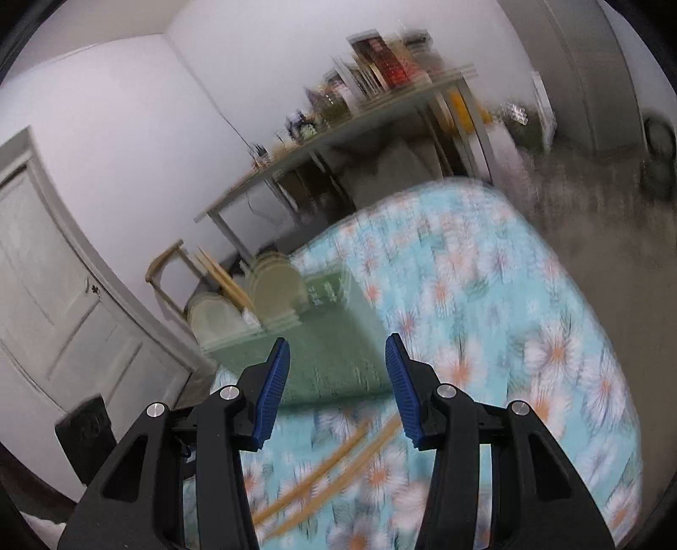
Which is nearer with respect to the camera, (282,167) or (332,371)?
(332,371)

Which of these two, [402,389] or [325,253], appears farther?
[325,253]

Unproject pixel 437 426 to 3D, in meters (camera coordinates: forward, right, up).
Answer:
(0.065, 0.031, -0.044)

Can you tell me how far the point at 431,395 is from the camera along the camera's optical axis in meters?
0.076

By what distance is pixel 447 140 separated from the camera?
1.344m

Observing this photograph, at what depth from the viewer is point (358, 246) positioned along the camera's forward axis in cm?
51.0

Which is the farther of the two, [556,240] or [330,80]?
[330,80]

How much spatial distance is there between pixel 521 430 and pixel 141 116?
2.219m

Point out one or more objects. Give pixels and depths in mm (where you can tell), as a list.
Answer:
- holder [330,339]: 215 mm
- white door [55,275]
- wooden chair [163,260]: 1242 mm

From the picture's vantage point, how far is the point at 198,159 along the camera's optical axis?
64.38 inches

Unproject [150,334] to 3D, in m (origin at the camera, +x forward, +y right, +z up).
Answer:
(1.320, -1.168, -0.345)

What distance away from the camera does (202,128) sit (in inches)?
66.75

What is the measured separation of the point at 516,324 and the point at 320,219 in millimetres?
993

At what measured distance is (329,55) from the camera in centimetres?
140.4

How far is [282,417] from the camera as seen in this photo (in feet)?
0.986

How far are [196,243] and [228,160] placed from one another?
846mm

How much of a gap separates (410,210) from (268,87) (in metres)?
1.990

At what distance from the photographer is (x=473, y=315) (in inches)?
10.28
